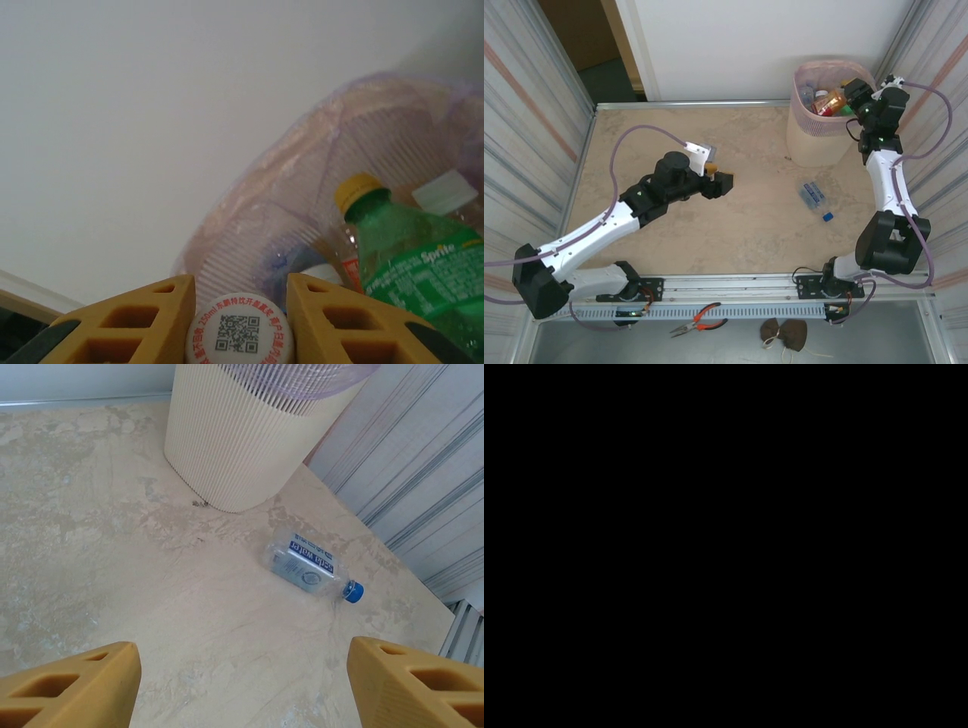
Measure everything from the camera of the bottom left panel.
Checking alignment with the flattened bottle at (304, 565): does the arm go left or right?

right

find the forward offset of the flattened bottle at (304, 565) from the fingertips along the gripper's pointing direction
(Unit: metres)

0.298

